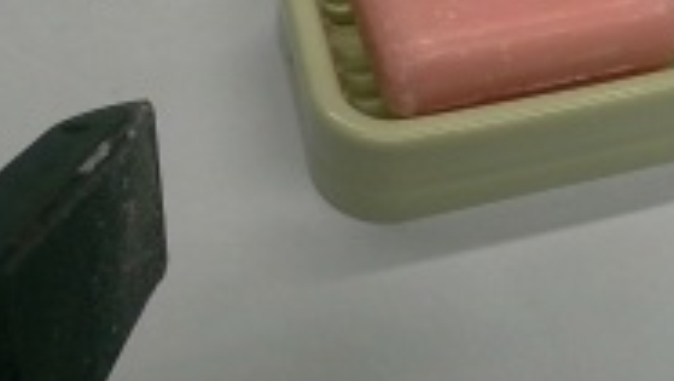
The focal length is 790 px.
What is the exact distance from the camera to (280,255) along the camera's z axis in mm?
200

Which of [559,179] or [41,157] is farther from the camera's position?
[559,179]

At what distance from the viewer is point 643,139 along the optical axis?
0.20 metres

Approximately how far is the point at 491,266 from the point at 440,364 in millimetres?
28

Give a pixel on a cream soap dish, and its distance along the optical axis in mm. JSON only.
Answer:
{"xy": [527, 150], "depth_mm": 190}

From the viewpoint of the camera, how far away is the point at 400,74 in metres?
0.18

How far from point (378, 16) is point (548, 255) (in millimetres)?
73

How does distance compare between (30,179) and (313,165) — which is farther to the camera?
(313,165)

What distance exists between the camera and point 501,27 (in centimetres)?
17.9

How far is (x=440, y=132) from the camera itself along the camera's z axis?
0.18 m

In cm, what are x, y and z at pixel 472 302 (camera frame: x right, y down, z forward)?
(3.3, 2.7, 19.2)

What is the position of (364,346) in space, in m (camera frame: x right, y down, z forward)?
(0.007, 0.036, 0.187)

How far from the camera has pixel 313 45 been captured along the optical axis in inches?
7.55

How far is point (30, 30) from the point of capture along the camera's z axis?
240 millimetres

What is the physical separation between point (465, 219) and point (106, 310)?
13.2 cm

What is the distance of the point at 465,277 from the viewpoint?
0.20 m

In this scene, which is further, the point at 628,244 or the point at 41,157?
the point at 628,244

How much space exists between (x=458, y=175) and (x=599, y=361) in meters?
0.05
